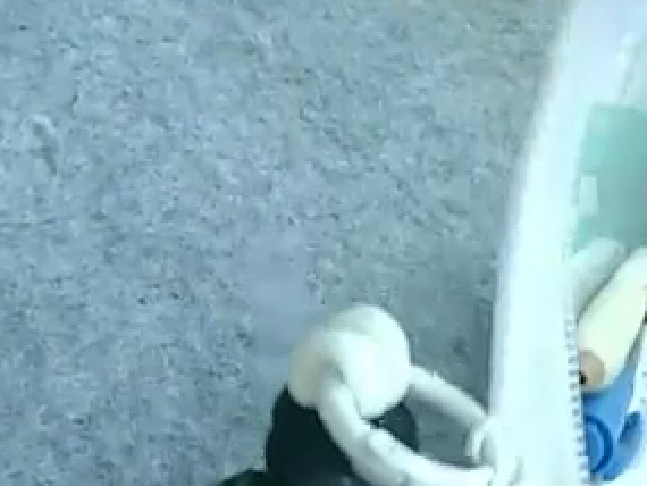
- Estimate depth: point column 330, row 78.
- Approximately 39.3 centimetres
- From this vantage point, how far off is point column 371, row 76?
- Approximately 39.9 centimetres
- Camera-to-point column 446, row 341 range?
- Approximately 31.8 centimetres
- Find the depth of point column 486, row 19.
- Approximately 43.8 centimetres
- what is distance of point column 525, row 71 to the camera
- Approximately 42.1 centimetres
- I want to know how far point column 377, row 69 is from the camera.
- Approximately 40.2 centimetres
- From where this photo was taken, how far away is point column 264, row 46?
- Approximately 39.7 centimetres
